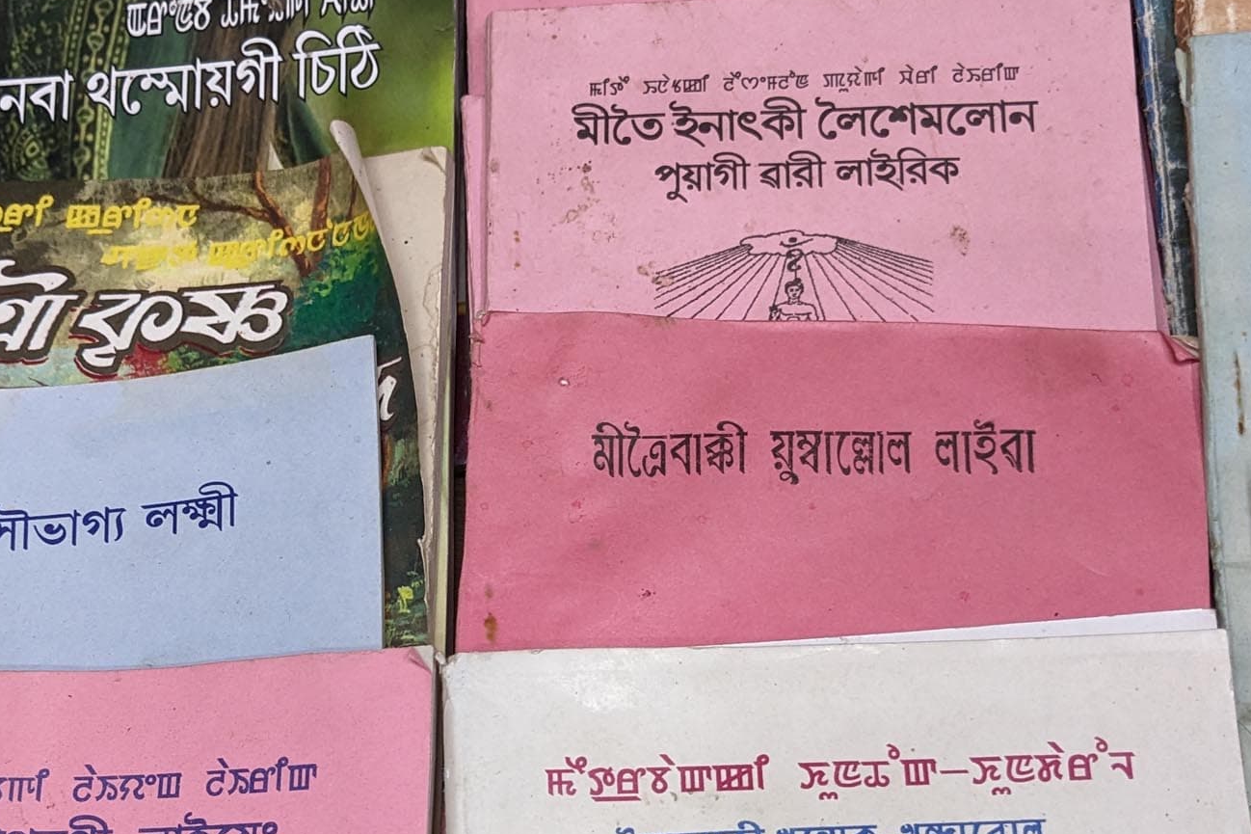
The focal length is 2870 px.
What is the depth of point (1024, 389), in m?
0.568
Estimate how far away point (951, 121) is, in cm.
59.4
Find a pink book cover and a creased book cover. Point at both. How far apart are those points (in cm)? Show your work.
Pink book cover: at (819, 480), depth ≈ 56.6 cm
Creased book cover: at (129, 55), depth ≈ 63.7 cm
Gap in the image plane ≈ 17.1 cm
Depth gap = 63.7 − 56.6 = 7.1 cm
Distance = √(gap in the image plane² + depth gap²) = √(17.1² + 7.1²) = 18.5 cm
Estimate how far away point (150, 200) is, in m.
0.618
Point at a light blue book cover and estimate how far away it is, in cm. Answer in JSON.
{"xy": [36, 550], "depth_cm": 58.3}
